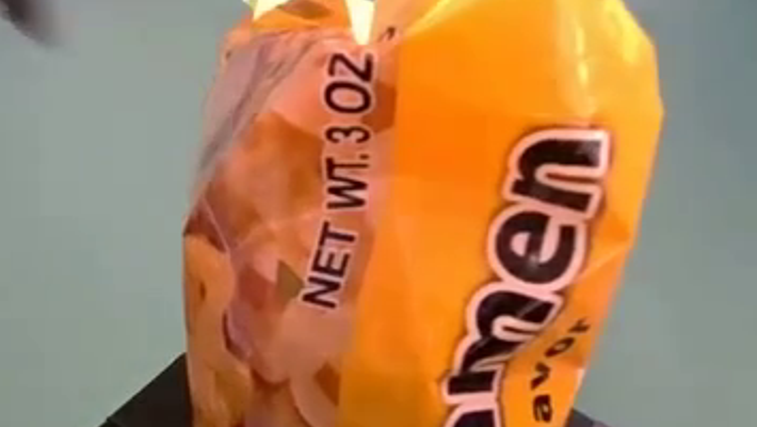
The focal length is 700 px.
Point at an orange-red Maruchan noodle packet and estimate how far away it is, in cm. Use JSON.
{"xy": [433, 133], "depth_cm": 6.3}
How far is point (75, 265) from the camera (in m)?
0.294
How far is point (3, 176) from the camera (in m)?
0.316
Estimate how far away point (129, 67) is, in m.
0.319
